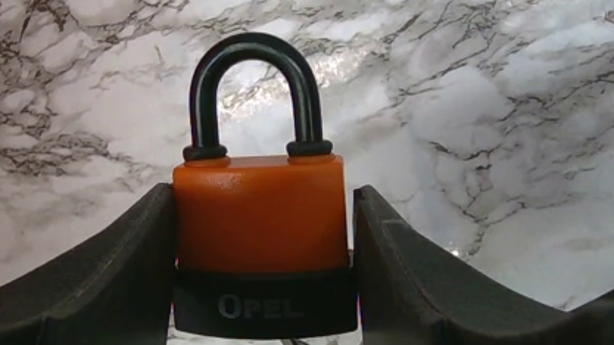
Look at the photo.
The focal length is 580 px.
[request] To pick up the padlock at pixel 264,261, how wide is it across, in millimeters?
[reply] approx. 40 mm
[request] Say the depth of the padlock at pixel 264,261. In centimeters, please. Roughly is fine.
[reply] approx. 13 cm
